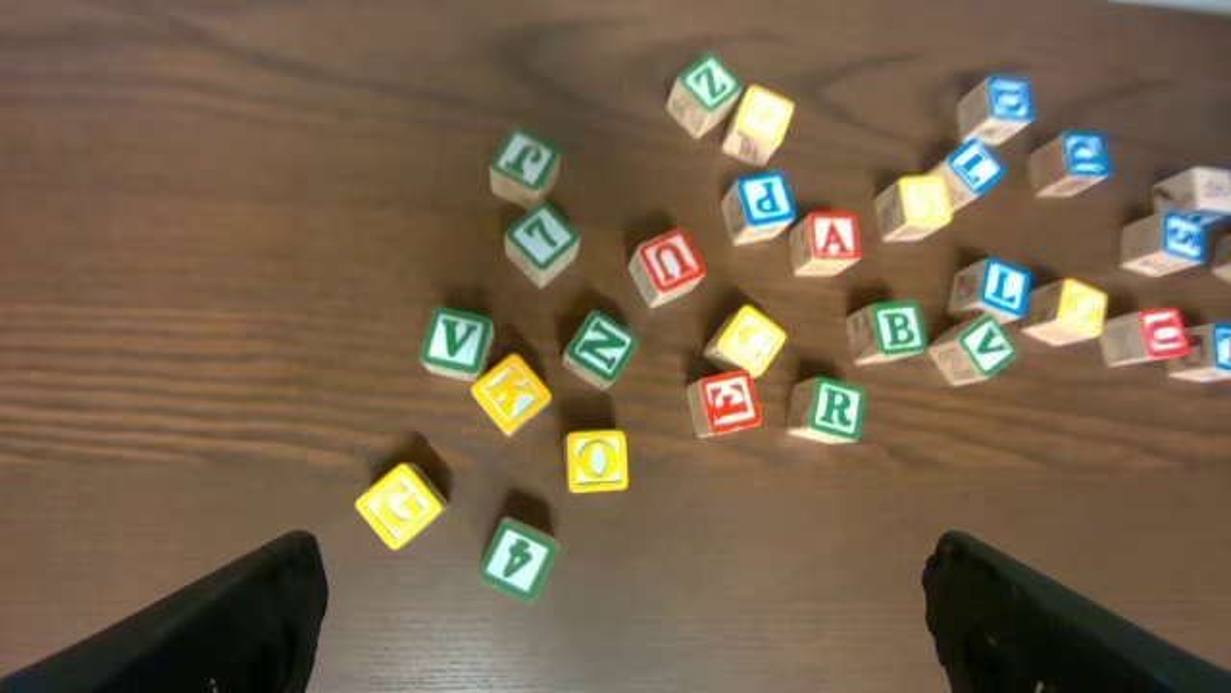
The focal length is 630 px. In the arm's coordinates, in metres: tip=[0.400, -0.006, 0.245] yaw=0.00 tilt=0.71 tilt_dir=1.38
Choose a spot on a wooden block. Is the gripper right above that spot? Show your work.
Wooden block: at (399, 507)
Going straight down, the gripper lands at: (541, 515)
Gap right in the image ≈ -0.069 m
Gap up in the image ≈ 0.004 m
Image right, in the arm's axes = (cos(yaw), sin(yaw)) = (cos(0.00), sin(0.00)) = (1.000, 0.000)
Image up, in the arm's axes = (-sin(yaw), cos(yaw)) = (0.000, 1.000)
Move = gap right × image right + gap up × image up = -0.069 × (1.000, 0.000) + 0.004 × (0.000, 1.000) = (-0.069, 0.004) m
Goal = tip + move = (0.400, -0.006) + (-0.069, 0.004) = (0.331, -0.002) m
Distance to move = √((-0.069)² + 0.004²) = 0.069 m
Lined up (within 0.02 m)? 0.069 ≥ 0.02, so no
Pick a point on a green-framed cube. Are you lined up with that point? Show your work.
Green-framed cube: at (601, 349)
Going straight down, the gripper lands at: (541, 515)
Gap right in the image ≈ 0.026 m
Gap up in the image ≈ 0.085 m
Image right, in the arm's axes = (cos(yaw), sin(yaw)) = (cos(0.00), sin(0.00)) = (1.000, 0.000)
Image up, in the arm's axes = (-sin(yaw), cos(yaw)) = (0.000, 1.000)
Move = gap right × image right + gap up × image up = 0.026 × (1.000, 0.000) + 0.085 × (0.000, 1.000) = (0.026, 0.085) m
Goal = tip + move = (0.400, -0.006) + (0.026, 0.085) = (0.426, 0.079) m
Distance to move = √(0.026² + 0.085²) = 0.089 m
Lined up (within 0.02 m)? 0.089 ≥ 0.02, so no
